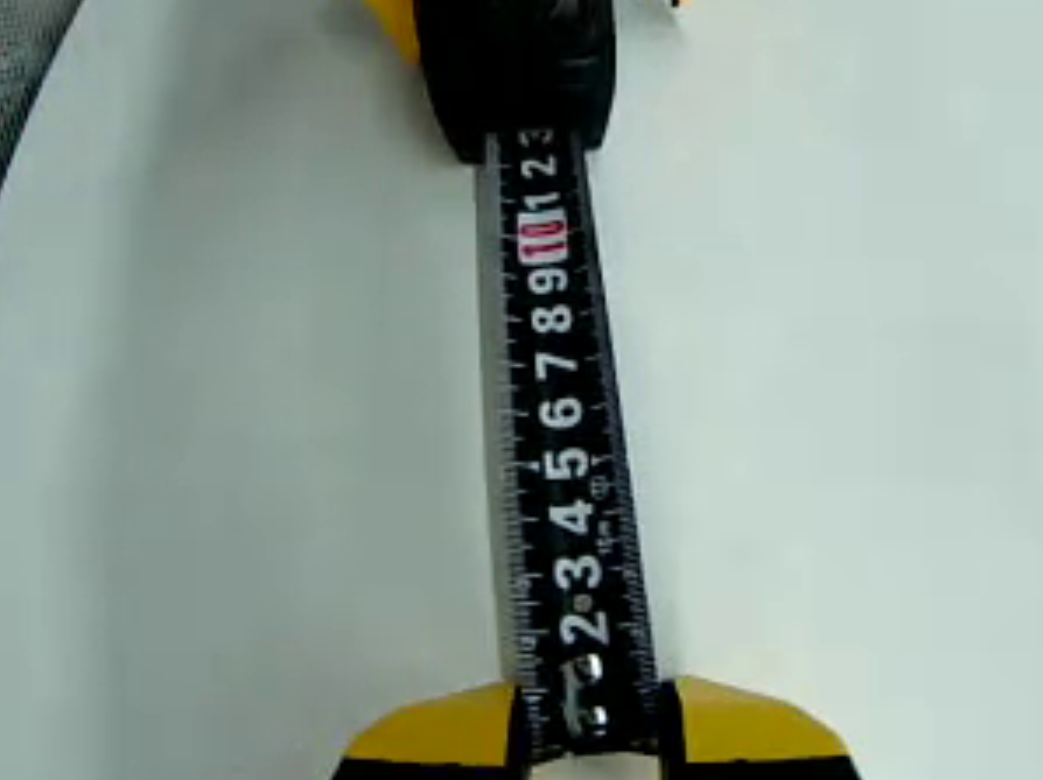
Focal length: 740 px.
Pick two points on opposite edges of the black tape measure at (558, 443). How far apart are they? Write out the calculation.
Physical span ≈ 2.3 cm
Edge pixels: (497, 452), (622, 435)
Apparent span = √((622 − 497)² + (452 − 435)²) = 126 px
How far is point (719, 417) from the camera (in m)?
0.15
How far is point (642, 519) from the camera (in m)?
0.14
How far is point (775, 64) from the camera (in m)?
0.19
